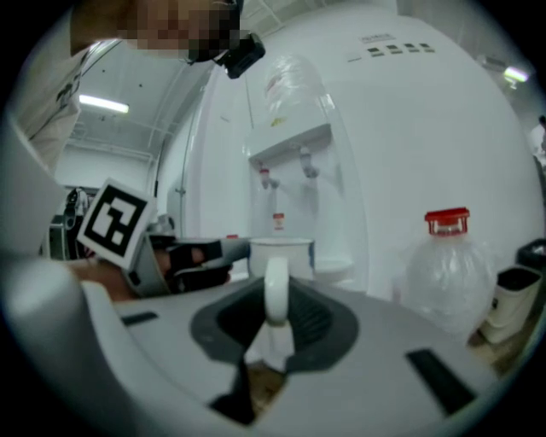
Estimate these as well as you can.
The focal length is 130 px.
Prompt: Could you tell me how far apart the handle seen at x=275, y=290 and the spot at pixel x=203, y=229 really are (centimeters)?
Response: 69.4 cm.

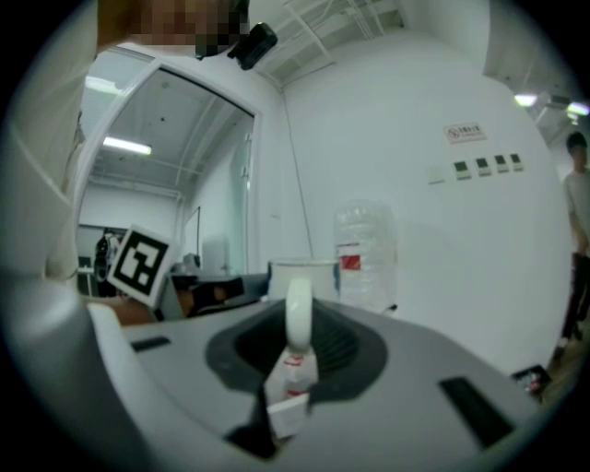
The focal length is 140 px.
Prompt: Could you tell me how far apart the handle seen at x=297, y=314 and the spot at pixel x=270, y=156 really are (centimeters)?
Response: 117.9 cm.

